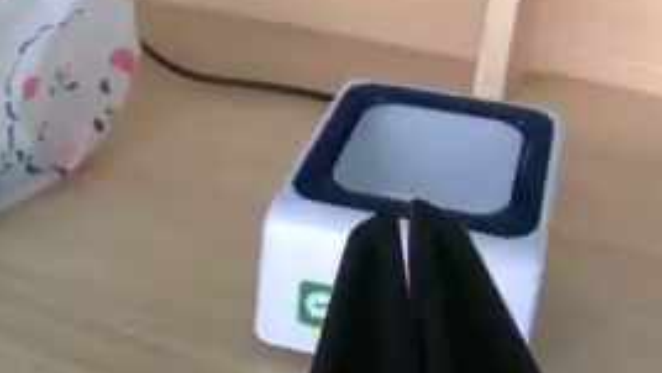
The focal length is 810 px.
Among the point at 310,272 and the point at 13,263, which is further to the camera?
the point at 13,263

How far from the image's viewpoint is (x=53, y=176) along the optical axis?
0.39 metres

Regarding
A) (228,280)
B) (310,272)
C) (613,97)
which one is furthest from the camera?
(613,97)

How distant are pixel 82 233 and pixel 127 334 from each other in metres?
0.08

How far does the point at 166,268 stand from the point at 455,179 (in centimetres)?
12.7

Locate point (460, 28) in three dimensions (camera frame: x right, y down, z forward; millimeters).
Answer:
(97, -116, 616)

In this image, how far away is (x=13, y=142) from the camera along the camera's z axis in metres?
0.37

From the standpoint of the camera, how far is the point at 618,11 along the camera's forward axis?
1.858ft

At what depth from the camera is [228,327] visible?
12.12 inches

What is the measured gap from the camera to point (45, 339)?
0.972ft

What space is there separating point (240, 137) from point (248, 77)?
0.335 ft

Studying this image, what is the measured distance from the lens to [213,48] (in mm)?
605

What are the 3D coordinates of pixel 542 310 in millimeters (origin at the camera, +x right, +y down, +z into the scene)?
(89, 52, 333)

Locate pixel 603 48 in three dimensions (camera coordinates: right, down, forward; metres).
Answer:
(0.194, -0.096, 0.581)

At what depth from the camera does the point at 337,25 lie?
654 millimetres

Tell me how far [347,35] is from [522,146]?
0.35 metres

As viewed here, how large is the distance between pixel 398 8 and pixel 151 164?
0.28 meters

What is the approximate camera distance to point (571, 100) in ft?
1.83

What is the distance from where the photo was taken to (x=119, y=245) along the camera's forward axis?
0.35 m

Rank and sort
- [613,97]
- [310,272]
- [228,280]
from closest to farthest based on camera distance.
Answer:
[310,272] < [228,280] < [613,97]

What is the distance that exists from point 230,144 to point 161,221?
3.53 inches

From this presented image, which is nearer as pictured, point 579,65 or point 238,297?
point 238,297
